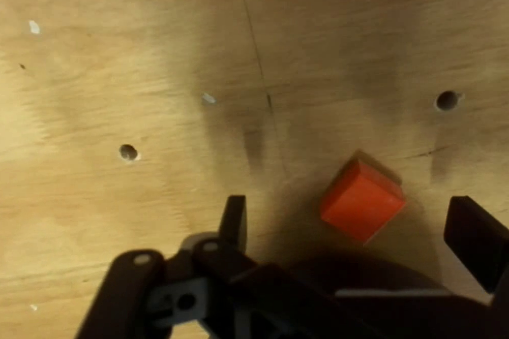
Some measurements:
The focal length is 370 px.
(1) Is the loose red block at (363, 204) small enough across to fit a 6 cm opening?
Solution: yes
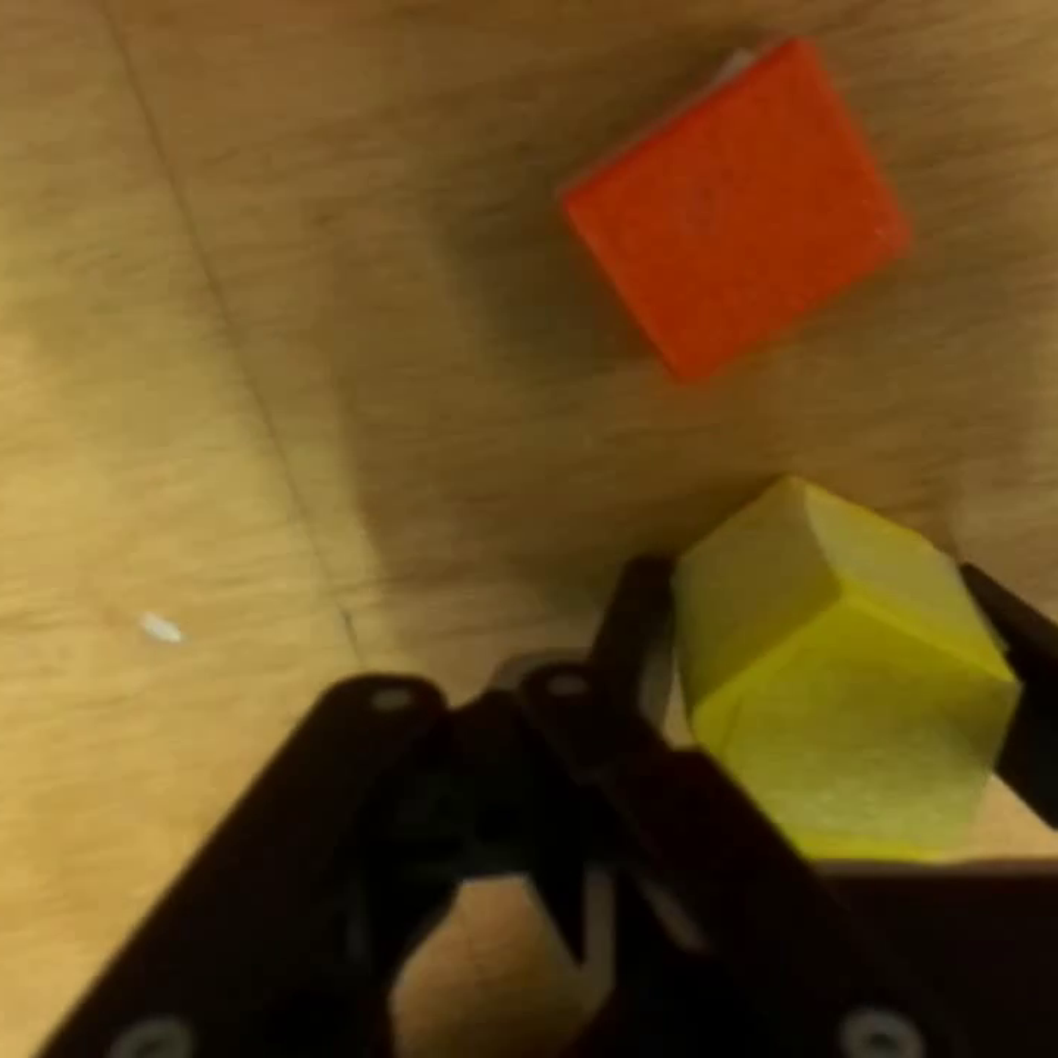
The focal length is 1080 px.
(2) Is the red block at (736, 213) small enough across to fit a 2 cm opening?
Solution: no
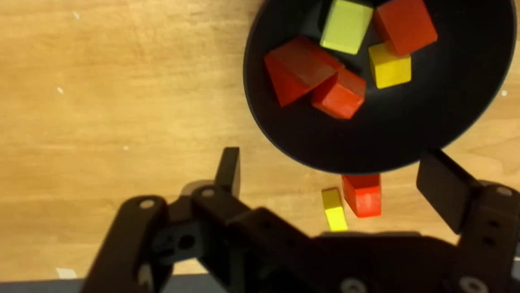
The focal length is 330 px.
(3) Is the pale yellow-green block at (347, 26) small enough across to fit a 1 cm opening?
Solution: no
